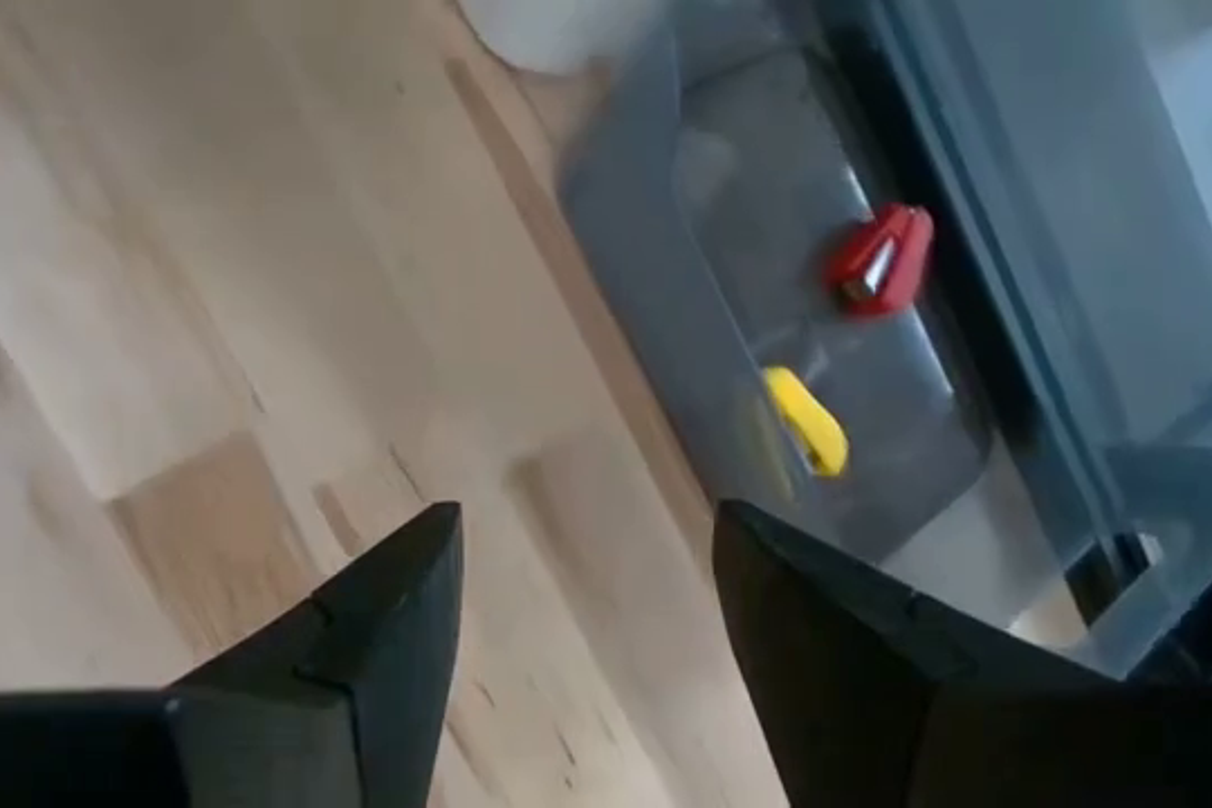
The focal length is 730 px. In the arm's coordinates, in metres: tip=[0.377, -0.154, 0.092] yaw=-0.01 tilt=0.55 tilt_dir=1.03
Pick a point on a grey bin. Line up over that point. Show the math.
Grey bin: at (786, 337)
Where the gripper would land: (461, 508)
Gap right in the image ~ 0.110 m
Gap up in the image ~ 0.056 m
Image right, in the arm's axes = (cos(yaw), sin(yaw)) = (cos(-0.01), sin(-0.01)) = (1.000, -0.010)
Image up, in the arm's axes = (-sin(yaw), cos(yaw)) = (0.010, 1.000)
Move = gap right * image right + gap up * image up = 0.110 * (1.000, -0.010) + 0.056 * (0.010, 1.000) = (0.111, 0.055) m
Target = tip + move = (0.377, -0.154) + (0.111, 0.055) = (0.488, -0.099) m
Distance to move = sqrt(0.111**2 + 0.055**2) = 0.124 m
Lined up before the move (within 0.02 m)? 0.124 >= 0.02, so no
